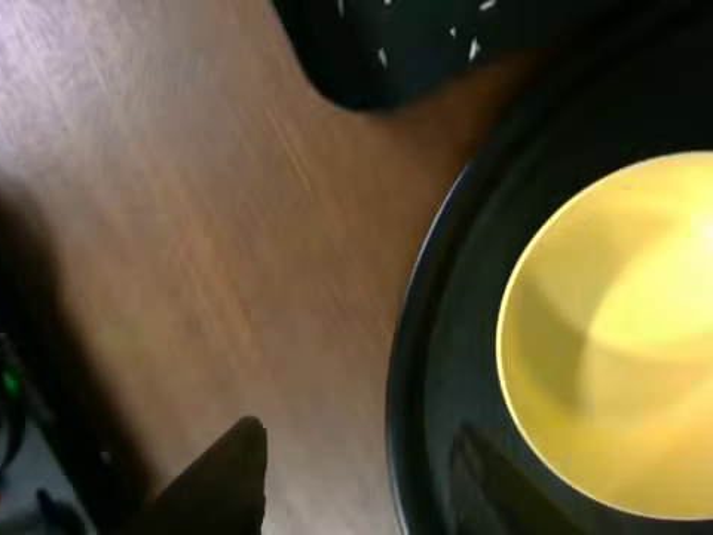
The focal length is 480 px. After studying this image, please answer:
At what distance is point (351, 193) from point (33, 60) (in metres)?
0.16

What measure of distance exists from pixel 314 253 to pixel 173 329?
3.02 inches

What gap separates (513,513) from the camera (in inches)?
2.37

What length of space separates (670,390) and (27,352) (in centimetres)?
27.8

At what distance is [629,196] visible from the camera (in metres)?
0.18

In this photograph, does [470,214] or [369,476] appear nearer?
[470,214]

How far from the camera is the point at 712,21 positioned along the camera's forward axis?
17.5cm

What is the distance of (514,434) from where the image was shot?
0.676 ft

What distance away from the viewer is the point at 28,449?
212 millimetres

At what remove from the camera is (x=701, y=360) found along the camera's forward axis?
18.7 centimetres

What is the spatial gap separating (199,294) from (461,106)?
14.1cm

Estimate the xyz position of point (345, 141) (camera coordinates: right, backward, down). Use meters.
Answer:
(-0.005, -0.204, -0.053)

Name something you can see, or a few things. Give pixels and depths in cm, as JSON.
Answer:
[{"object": "bowl", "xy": [672, 327], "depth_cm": 19.3}, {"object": "round tray", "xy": [440, 388], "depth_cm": 20.3}]

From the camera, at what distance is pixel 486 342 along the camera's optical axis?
0.653ft

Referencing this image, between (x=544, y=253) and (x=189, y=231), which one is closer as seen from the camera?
(x=544, y=253)

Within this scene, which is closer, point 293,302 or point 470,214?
point 470,214

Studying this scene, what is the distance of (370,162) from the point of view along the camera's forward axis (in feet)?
0.67

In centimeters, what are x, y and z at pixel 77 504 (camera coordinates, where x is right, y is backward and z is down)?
(-12.4, -21.3, 10.6)
